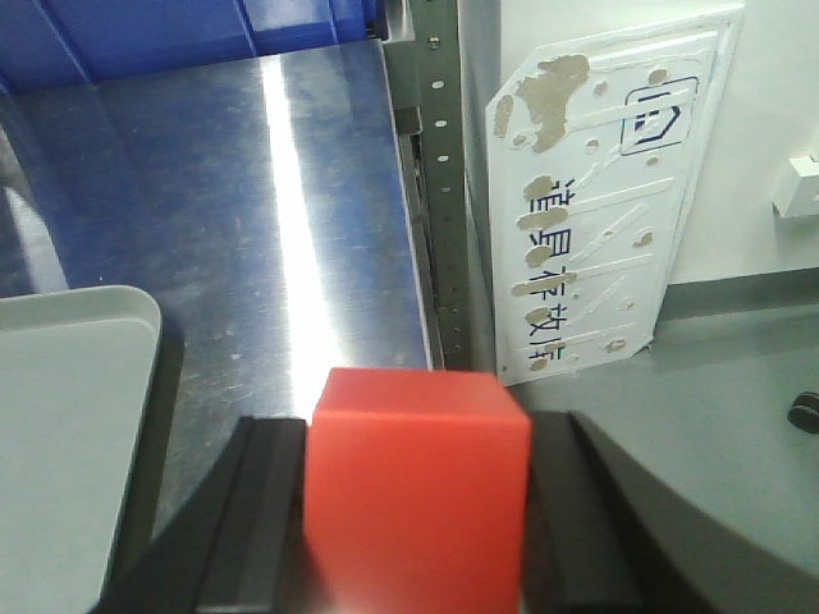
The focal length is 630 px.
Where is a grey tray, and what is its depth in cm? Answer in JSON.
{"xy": [78, 348], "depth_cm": 33.0}
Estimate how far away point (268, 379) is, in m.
0.311
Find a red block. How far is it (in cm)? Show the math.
Pixel: (416, 470)
Endpoints: (304, 488), (523, 497)
Span in the image = sqrt((523 - 304)^2 + (497 - 488)^2) = 219 px
Real span ≈ 3.1 cm
Distance = focal length * real span / span in the image = 630 * 3.1 / 219 = 8.9 cm
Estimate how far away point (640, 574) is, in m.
0.076
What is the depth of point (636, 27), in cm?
74.7
